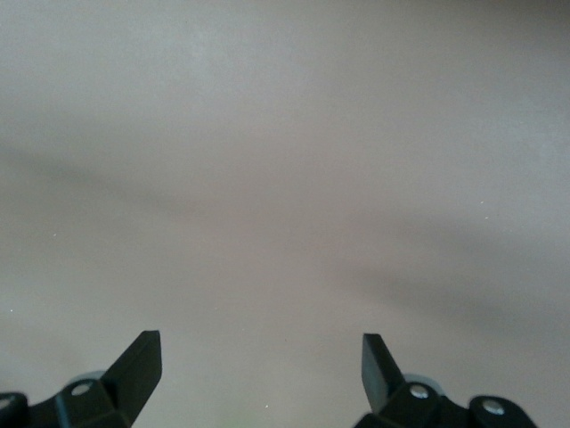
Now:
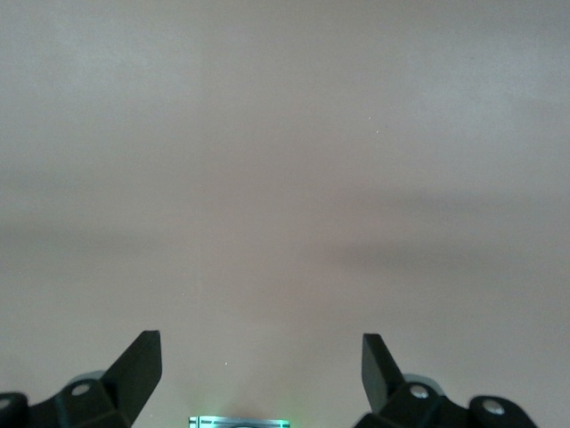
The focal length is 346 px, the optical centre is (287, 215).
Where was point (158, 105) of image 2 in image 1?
[269, 144]
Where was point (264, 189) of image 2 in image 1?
[354, 248]
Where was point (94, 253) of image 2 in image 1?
[171, 269]
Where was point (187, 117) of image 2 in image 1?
[294, 161]
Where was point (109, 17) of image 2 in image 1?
[245, 53]
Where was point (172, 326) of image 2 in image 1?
[225, 356]
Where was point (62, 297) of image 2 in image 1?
[131, 301]
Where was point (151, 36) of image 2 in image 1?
[280, 77]
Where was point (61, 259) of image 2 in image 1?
[140, 266]
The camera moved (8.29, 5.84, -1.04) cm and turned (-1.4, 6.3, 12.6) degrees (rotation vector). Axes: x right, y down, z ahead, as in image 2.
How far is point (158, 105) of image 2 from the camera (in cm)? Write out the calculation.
In image 1: (269, 144)
Lens distortion: small
With the camera's turn undone = (269, 144) rotated by (1.4, -6.3, -12.6) degrees = (214, 144)
Parallax in x = 214 - 158 = 56 px
Pixels from centre = 214 - 287 = -73 px
Depth = (focal length × move right - pixels from centre × move ahead) / parallax = (346 × 8.29 - (-73) × (-1.04)) / 56 = (2868.34 - 75.92) / 56 = 2792.42 / 56 = 49.9 cm
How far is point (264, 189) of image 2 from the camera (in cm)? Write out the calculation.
In image 1: (354, 248)
Lens distortion: small
With the camera's turn undone = (354, 248) rotated by (1.4, -6.3, -12.6) degrees = (320, 228)
Parallax in x = 320 - 264 = 56 px
Pixels from centre = 320 - 287 = 33 px
Depth = (focal length × move right - pixels from centre × move ahead) / parallax = (346 × 8.29 - 33 × (-1.04)) / 56 = (2868.34 - (-34.32)) / 56 = 2902.66 / 56 = 51.8 cm
